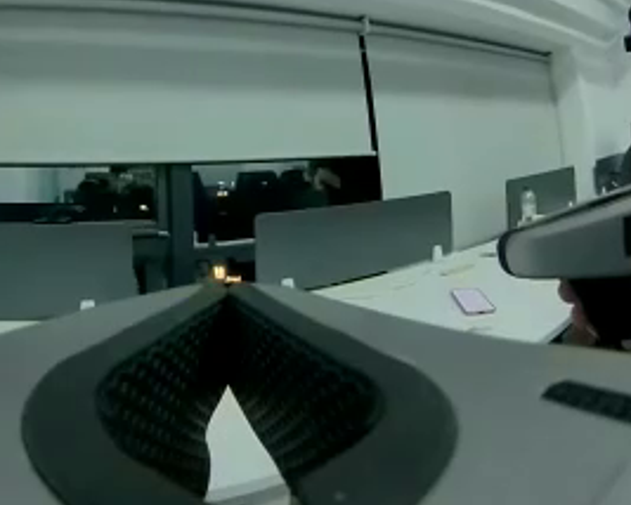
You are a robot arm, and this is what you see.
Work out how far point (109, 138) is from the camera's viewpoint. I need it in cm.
Point (109, 138) lies at roughly 97.3 cm from the camera.
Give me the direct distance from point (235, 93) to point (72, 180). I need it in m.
The distance separating point (235, 93) and point (72, 180) is roughly 0.673 m.
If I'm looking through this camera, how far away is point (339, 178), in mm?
The depth of point (339, 178) is 1506 mm.
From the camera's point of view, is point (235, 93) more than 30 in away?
yes
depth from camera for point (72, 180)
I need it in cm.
Looking through the camera, point (72, 180) is about 104.0 cm away.
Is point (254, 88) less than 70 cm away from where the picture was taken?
no
